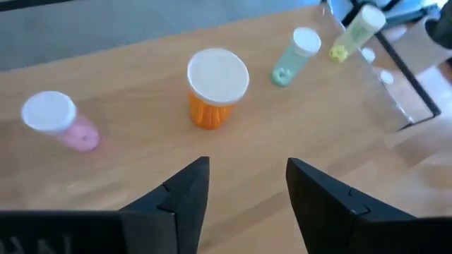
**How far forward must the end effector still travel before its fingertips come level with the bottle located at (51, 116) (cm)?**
The bottle located at (51, 116): 3.6cm.

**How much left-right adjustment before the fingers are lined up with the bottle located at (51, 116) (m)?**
Probably 0.118m left.

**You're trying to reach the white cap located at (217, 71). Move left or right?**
Confirmed: left.

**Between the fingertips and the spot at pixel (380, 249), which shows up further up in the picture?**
In the picture, the fingertips appear further up.

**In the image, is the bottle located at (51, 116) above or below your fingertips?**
In the image, the bottle located at (51, 116) is above the fingertips.

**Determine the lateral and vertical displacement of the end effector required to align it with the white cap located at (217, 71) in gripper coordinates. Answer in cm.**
It's 1.8cm left and 3.8cm up in the gripper's frame.

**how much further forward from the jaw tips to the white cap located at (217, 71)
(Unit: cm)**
The white cap located at (217, 71) is 7.6cm ahead.

